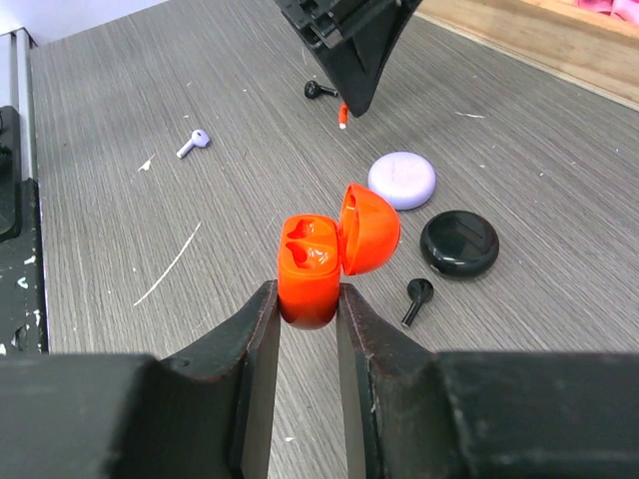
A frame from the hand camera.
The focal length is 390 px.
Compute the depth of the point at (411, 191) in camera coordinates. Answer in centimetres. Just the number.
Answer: 27.5
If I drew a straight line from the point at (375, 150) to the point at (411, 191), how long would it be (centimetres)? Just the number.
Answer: 7.0
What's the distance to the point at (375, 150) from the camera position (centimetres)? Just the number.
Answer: 32.9
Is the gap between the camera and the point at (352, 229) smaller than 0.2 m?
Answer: yes
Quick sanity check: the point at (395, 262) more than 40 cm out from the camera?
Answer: no
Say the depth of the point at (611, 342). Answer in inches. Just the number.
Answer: 8.7
